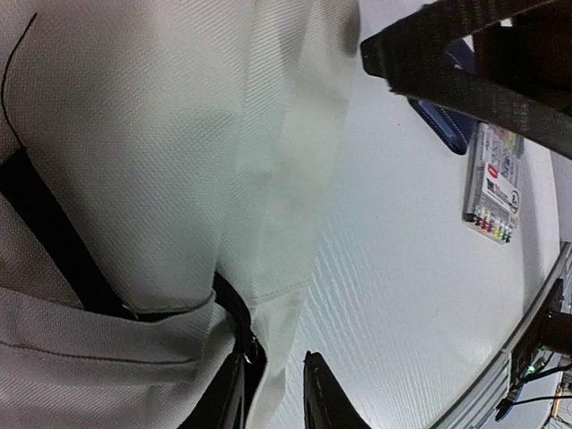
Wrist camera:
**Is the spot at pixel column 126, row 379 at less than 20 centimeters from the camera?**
yes

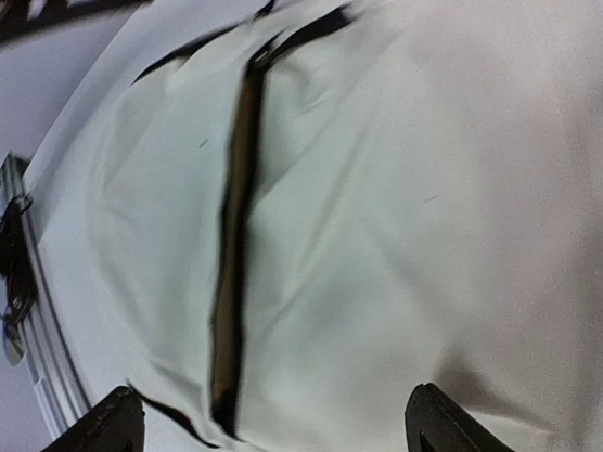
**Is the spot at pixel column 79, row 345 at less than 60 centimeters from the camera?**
yes

